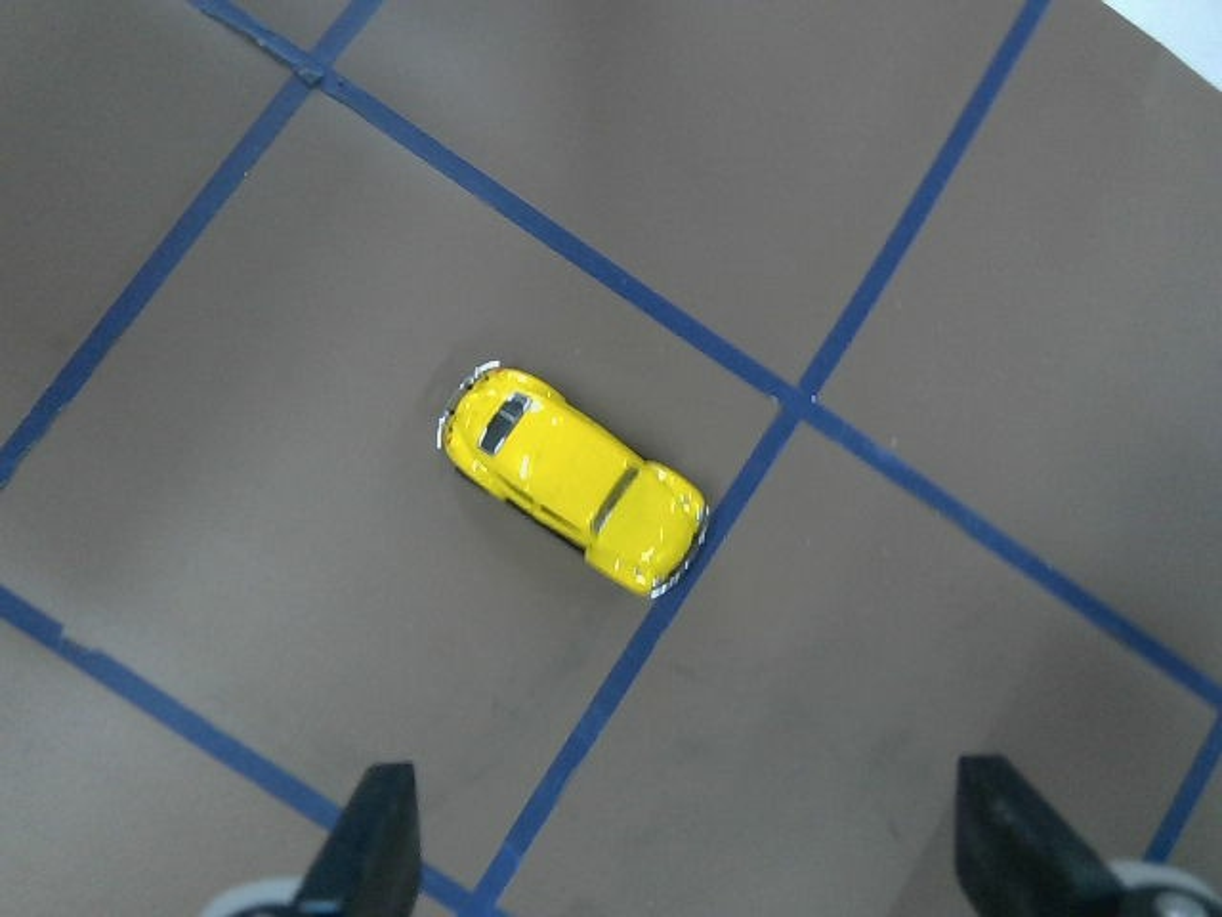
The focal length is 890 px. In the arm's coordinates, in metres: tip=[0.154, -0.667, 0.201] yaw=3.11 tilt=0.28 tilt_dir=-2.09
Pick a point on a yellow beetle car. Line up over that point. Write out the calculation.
Yellow beetle car: at (510, 430)
Spot straight below the gripper: (581, 671)
Gap right in the image ≈ -0.029 m
Gap up in the image ≈ 0.092 m
Image right, in the arm's axes = (cos(yaw), sin(yaw)) = (cos(3.11), sin(3.11)) = (-1.000, 0.032)
Image up, in the arm's axes = (-sin(yaw), cos(yaw)) = (-0.032, -1.000)
Move = gap right × image right + gap up × image up = -0.029 × (-1.000, 0.032) + 0.092 × (-0.032, -1.000) = (0.026, -0.093) m
Target = tip + move = (0.154, -0.667) + (0.026, -0.093) = (0.180, -0.760) m
Distance to move = √(0.026² + (-0.093)²) = 0.097 m
Lined up already (within 0.02 m)? 0.097 ≥ 0.02, so no
